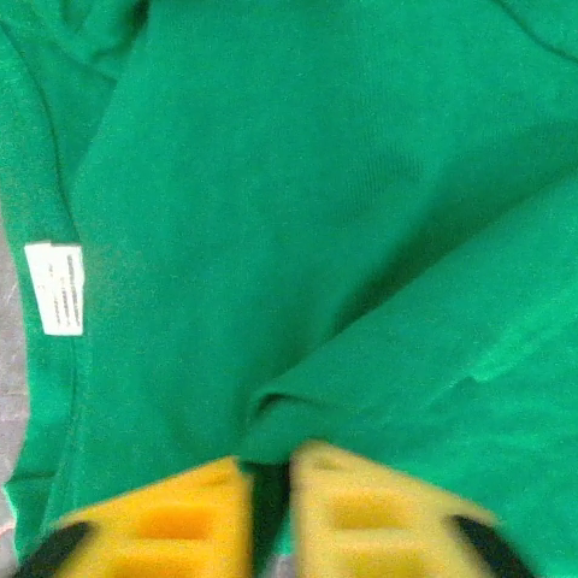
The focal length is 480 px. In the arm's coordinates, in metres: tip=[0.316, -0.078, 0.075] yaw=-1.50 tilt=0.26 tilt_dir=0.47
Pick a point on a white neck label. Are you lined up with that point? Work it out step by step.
White neck label: pixel (55, 290)
Going straight down, the gripper lands at: (276, 439)
Offset right in the image ≈ -0.079 m
Offset up in the image ≈ 0.023 m
Image right, in the arm's axes = (cos(yaw), sin(yaw)) = (cos(-1.50), sin(-1.50)) = (0.071, -0.997)
Image up, in the arm's axes = (-sin(yaw), cos(yaw)) = (0.997, 0.071)
Move = offset right × image right + offset up × image up = -0.079 × (0.071, -0.997) + 0.023 × (0.997, 0.071) = (0.017, 0.080) m
Goal = tip + move = (0.316, -0.078) + (0.017, 0.080) = (0.333, 0.002) m
Length of the move = √(0.017² + 0.080²) = 0.082 m
Lined up (within 0.02 m)? 0.082 ≥ 0.02, so no
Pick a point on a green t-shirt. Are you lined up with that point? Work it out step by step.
Green t-shirt: pixel (307, 181)
Going straight down, the gripper lands at: (276, 439)
Offset right in the image ≈ 0.005 m
Offset up in the image ≈ 0.056 m
Image right, in the arm's axes = (cos(yaw), sin(yaw)) = (cos(-1.50), sin(-1.50)) = (0.071, -0.997)
Image up, in the arm's axes = (-sin(yaw), cos(yaw)) = (0.997, 0.071)
Move = offset right × image right + offset up × image up = 0.005 × (0.071, -0.997) + 0.056 × (0.997, 0.071) = (0.056, -0.001) m
Goal = tip + move = (0.316, -0.078) + (0.056, -0.001) = (0.372, -0.079) m
Length of the move = √(0.056² + (-0.001)²) = 0.056 m
Lined up (within 0.02 m)? 0.056 ≥ 0.02, so no
